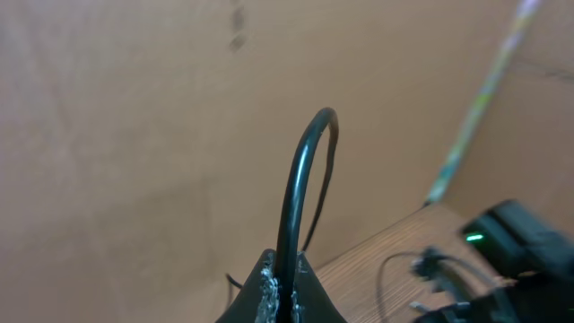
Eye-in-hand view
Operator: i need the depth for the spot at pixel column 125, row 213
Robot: around 347mm
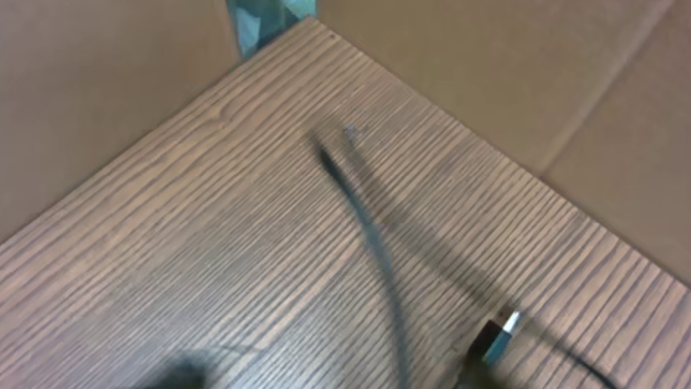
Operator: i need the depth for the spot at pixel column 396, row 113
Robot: around 345mm
